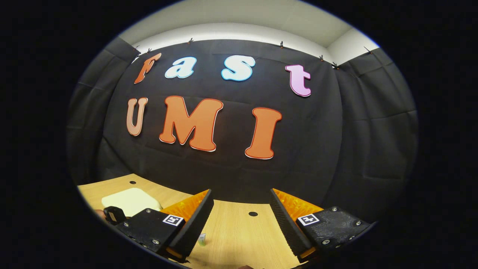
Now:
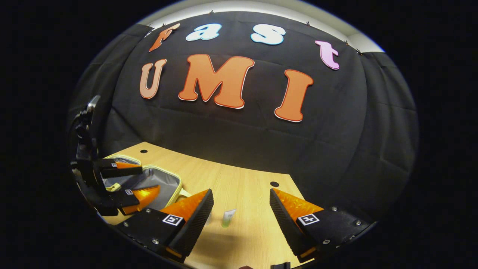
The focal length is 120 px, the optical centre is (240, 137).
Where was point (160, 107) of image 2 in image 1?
[144, 146]
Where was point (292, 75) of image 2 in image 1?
[260, 113]
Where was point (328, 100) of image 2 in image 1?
[300, 132]
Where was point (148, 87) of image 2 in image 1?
[134, 125]
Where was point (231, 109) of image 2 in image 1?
[205, 152]
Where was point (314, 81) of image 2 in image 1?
[283, 115]
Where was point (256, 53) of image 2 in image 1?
[226, 93]
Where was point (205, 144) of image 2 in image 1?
[186, 181]
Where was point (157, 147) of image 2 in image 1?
[145, 180]
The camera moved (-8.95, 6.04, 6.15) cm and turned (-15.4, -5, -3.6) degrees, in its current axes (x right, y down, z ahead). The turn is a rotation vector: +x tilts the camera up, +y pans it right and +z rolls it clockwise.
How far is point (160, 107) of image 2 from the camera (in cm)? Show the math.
Same point in image 1: (144, 146)
Lens distortion: too large to triangulate
Estimated depth ~ 58.7 cm
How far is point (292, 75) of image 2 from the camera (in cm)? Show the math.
Same point in image 1: (260, 113)
Lens distortion: too large to triangulate
Estimated depth ~ 49.0 cm
